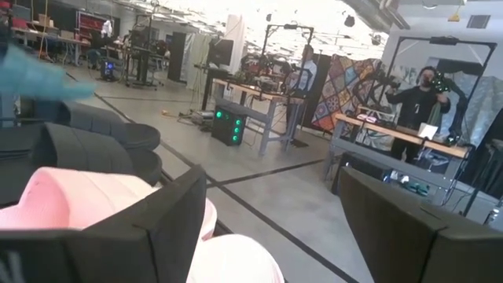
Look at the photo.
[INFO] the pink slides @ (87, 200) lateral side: left
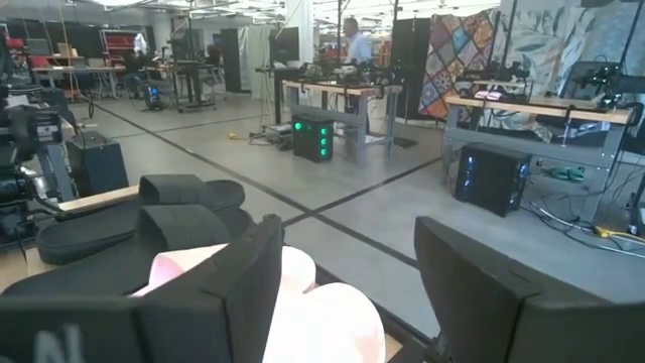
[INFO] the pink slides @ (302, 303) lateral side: left
